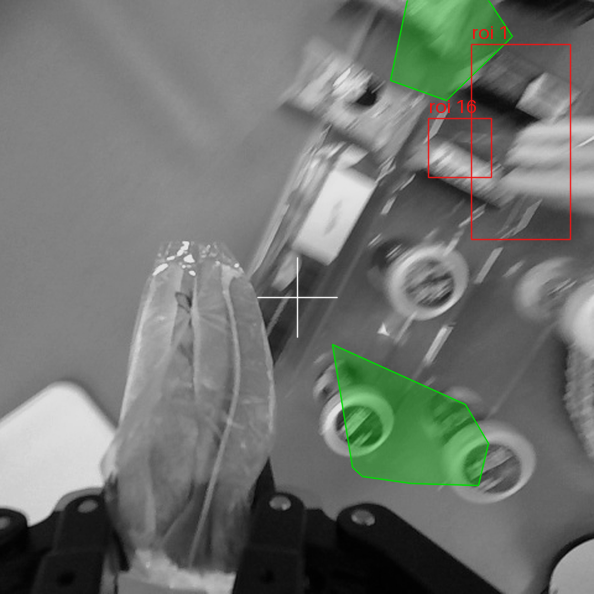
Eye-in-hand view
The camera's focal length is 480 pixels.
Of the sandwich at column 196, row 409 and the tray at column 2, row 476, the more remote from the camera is the tray.
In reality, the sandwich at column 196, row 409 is 5.0 centimetres wide.
